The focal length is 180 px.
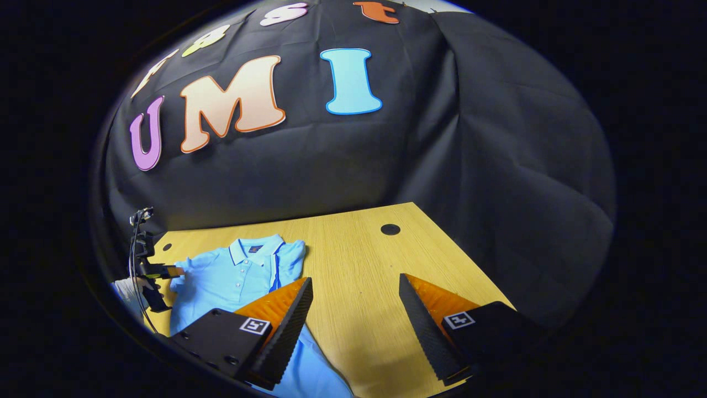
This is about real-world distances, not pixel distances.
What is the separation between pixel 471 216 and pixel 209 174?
3.423 feet

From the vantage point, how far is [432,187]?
65.7 cm

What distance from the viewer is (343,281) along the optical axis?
1.079ft

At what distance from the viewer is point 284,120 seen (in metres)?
0.422

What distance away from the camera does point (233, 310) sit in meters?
0.229

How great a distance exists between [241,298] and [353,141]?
0.550 meters

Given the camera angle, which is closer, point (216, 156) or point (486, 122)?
point (216, 156)

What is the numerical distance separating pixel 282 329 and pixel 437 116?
0.727 metres

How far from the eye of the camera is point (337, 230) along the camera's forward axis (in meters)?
0.496

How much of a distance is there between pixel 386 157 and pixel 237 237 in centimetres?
57.4

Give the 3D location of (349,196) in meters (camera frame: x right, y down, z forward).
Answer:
(-0.014, -0.026, 0.583)

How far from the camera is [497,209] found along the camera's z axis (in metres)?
0.520

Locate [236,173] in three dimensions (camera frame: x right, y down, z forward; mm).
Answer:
(-357, -104, 446)

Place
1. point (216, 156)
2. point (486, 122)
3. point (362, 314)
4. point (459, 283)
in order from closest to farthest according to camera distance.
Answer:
1. point (362, 314)
2. point (459, 283)
3. point (216, 156)
4. point (486, 122)

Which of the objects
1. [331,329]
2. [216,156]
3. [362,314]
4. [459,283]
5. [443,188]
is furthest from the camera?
[443,188]

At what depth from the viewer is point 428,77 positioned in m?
0.442

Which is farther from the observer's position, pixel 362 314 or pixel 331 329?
pixel 362 314

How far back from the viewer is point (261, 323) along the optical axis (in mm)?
63

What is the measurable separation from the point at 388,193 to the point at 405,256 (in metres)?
0.303

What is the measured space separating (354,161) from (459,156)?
45.7 centimetres

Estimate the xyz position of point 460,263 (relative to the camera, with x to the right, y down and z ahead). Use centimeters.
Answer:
(24.2, 15.6, 32.6)

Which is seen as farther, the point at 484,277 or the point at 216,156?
the point at 216,156

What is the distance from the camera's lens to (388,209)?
1.921 feet
